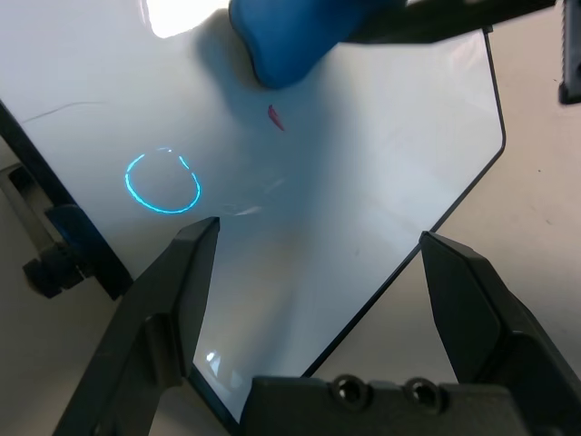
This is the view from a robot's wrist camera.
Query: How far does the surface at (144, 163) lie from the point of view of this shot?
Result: 13cm
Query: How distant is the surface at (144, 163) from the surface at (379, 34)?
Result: 12cm
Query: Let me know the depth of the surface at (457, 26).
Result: 15cm
